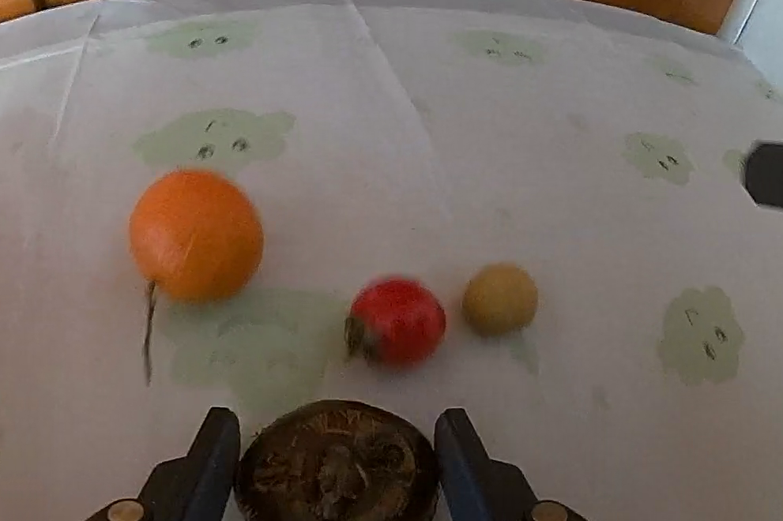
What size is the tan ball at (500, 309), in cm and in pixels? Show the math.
Actual size ≈ 2.4 cm
Endpoints: (500, 262), (500, 336)
Size in pixels = 336 − 262 = 74 px
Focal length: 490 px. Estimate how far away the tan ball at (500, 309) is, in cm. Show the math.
Distance from the camera = focal length × actual size / size in pixels = 490 × 2.4 / 74 = 15.9 cm
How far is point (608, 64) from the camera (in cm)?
29.1
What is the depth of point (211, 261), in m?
0.13
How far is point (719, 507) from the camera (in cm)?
12.4
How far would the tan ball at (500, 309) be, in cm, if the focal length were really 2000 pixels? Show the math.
Distance from the camera = focal length × actual size / size in pixels = 2000 × 2.4 / 74 = 64.9 cm
